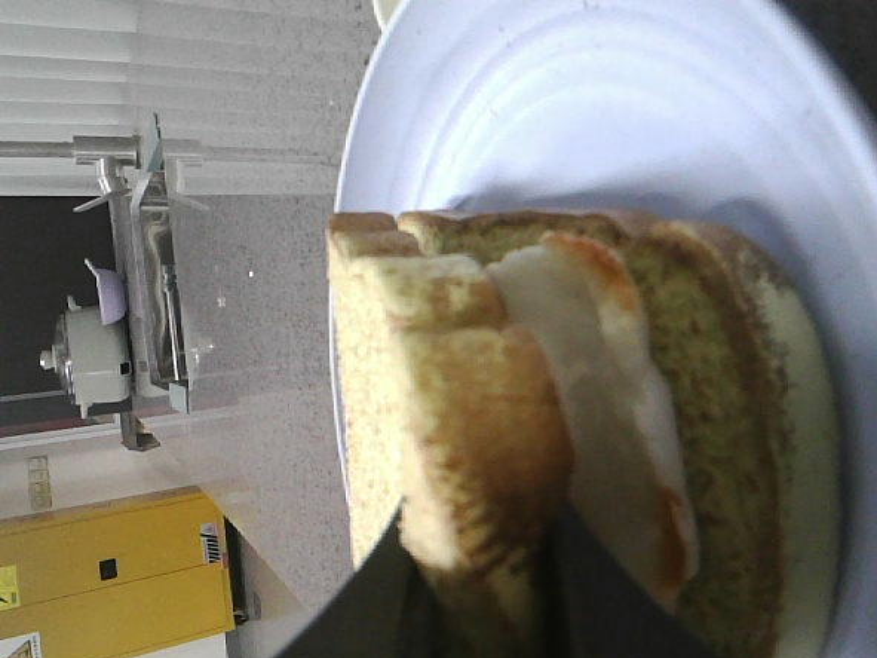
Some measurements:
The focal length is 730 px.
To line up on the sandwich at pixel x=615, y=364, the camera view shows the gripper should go up.
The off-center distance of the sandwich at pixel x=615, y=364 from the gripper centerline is 0.020 metres to the right.
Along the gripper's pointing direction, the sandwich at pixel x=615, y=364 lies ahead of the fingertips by 0.009 metres.
